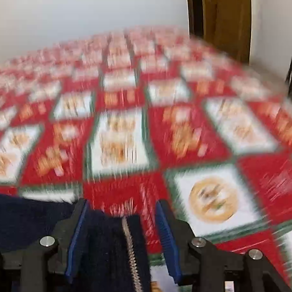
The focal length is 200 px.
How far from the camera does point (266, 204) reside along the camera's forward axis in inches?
7.18

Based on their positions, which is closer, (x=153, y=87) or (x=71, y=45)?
(x=153, y=87)

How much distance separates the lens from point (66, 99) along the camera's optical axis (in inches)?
15.88

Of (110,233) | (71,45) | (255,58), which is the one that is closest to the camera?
(110,233)

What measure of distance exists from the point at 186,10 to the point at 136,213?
91.81 inches

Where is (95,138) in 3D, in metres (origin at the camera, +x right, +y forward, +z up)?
(-0.077, 0.295, 0.011)

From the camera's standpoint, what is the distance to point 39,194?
0.218m

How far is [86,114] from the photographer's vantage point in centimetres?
34.9

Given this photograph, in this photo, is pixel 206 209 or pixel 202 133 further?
pixel 202 133

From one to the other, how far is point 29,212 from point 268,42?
266.9 centimetres

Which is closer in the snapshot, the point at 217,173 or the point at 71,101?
the point at 217,173

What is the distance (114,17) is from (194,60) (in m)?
1.649

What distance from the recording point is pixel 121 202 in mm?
205

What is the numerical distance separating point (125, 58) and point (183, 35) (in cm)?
47.3

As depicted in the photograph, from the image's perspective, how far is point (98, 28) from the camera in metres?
1.731

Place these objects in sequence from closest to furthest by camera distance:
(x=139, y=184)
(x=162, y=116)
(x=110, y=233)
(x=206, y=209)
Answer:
1. (x=110, y=233)
2. (x=206, y=209)
3. (x=139, y=184)
4. (x=162, y=116)

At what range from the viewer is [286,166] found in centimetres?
21.9

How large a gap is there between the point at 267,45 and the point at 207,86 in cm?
229.8

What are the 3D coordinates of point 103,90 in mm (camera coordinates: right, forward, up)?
(-92, 419, 124)

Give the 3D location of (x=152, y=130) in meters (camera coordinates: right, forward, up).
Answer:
(0.010, 0.296, 0.023)

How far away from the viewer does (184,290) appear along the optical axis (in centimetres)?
13.0

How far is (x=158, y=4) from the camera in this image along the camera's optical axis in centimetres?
173.2

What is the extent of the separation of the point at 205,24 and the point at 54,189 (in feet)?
7.187
